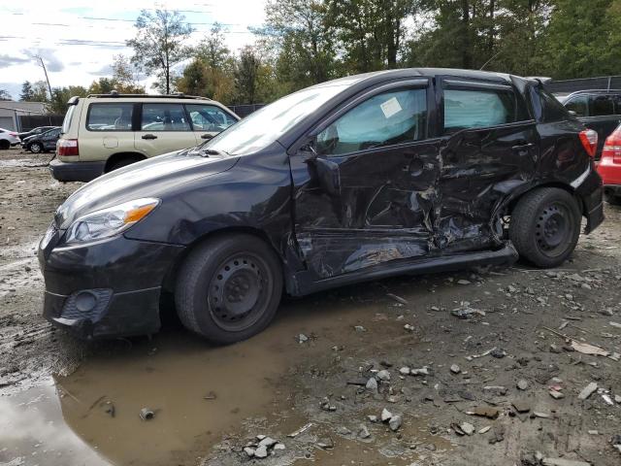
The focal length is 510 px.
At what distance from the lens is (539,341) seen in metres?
3.36

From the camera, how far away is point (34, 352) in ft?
11.1

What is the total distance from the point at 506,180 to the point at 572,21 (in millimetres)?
32440

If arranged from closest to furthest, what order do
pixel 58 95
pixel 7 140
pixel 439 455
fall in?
pixel 439 455 < pixel 7 140 < pixel 58 95

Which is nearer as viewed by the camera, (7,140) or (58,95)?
(7,140)

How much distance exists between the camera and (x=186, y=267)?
125 inches

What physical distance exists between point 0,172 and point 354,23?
1171 inches

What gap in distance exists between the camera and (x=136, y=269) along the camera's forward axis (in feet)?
9.89

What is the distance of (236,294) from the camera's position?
333 centimetres

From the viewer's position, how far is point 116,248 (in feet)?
9.77

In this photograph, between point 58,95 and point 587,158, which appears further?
point 58,95

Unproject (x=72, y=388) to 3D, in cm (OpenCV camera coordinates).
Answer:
(-137, 89, 296)

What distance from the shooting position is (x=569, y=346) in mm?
3297

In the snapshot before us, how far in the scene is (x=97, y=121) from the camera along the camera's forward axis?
8570 mm

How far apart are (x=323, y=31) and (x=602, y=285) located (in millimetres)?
40206

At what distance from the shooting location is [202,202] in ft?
10.4

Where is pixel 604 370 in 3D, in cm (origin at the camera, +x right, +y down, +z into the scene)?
(172, 80, 301)

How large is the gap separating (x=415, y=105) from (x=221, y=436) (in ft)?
9.06

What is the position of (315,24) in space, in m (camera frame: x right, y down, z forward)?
(0.43, -16.77, 41.47)

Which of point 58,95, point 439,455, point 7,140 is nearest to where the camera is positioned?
point 439,455

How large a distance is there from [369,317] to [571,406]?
1459mm

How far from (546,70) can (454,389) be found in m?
33.9

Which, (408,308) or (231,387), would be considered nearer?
(231,387)
